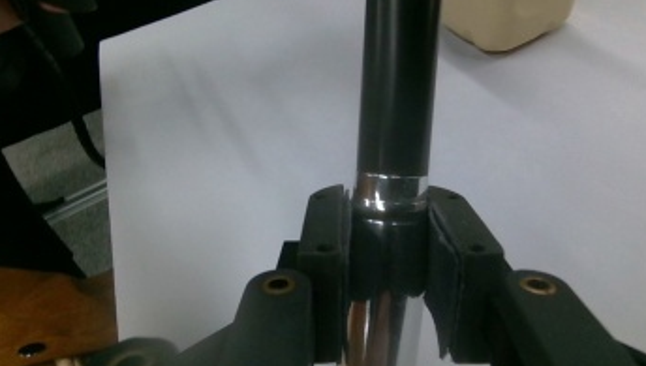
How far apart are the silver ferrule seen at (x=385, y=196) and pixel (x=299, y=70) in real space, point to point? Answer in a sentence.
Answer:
That's roughly 10.9 inches.
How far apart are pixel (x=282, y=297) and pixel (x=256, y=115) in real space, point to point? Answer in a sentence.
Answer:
That's roughly 10.2 inches.
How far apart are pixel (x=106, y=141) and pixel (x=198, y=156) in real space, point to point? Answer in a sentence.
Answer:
That's roughly 3.7 inches.
